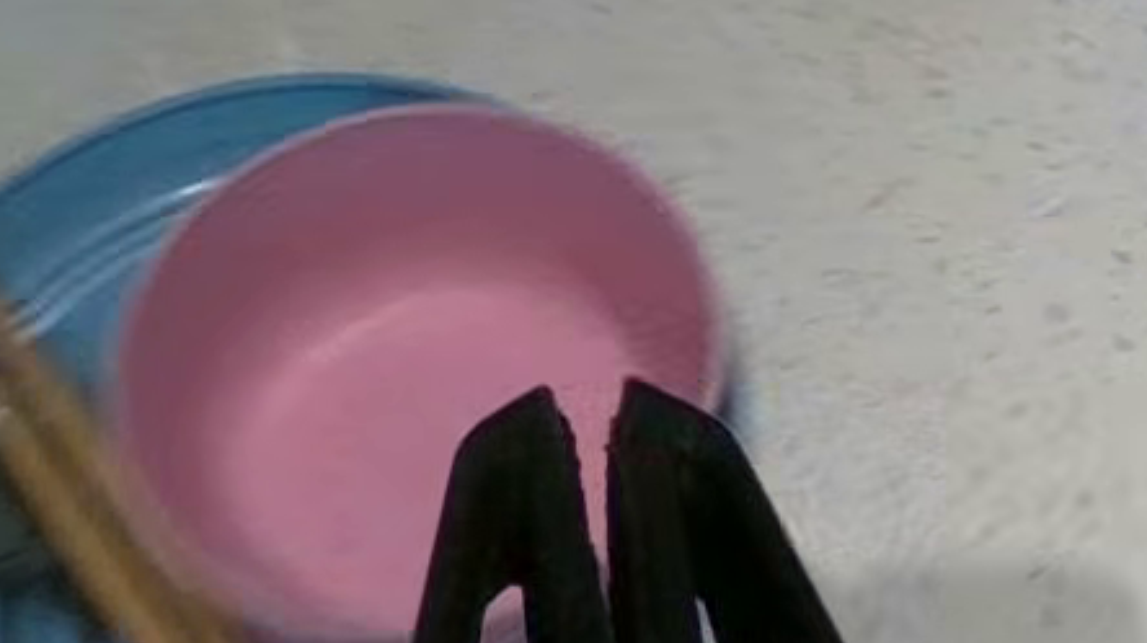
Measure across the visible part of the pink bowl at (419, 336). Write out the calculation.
Physical size ≈ 10.9 cm
Edges: (171, 550), (624, 162)
Apparent size = sqrt((624 - 171)^2 + (550 - 162)^2) = 596 px
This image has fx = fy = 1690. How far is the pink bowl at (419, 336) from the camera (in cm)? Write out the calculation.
Distance from the camera = focal length * physical size / apparent size = 1690 * 10.9 / 596 = 30.9 cm
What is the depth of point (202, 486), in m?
0.318
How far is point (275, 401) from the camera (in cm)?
33.4
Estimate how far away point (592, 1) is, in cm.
40.3
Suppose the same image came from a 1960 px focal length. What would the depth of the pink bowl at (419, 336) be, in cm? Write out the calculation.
Distance from the camera = focal length * physical size / apparent size = 1960 * 10.9 / 596 = 35.8 cm
